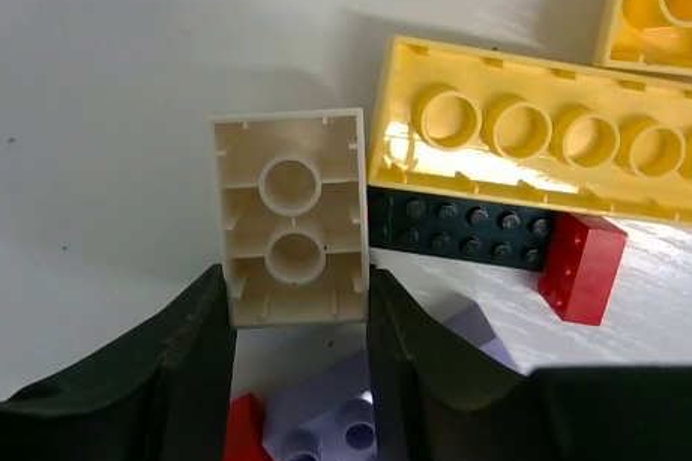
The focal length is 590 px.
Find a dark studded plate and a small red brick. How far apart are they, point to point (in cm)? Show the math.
Dark studded plate: at (466, 228), depth ≈ 14.3 cm
Small red brick: at (581, 269), depth ≈ 13.5 cm
Offset across the image ≈ 2.6 cm
Depth offset = 14.3 - 13.5 = 0.8 cm
Straight-line distance = √(offset across the image² + depth offset²) = √(2.6² + 0.8²) = 2.7 cm
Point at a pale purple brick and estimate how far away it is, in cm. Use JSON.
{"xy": [346, 454], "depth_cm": 14.1}
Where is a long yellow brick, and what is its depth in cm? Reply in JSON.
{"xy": [586, 138], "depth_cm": 13.0}
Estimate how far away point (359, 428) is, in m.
0.14
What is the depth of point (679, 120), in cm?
13.0
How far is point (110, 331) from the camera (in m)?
0.15
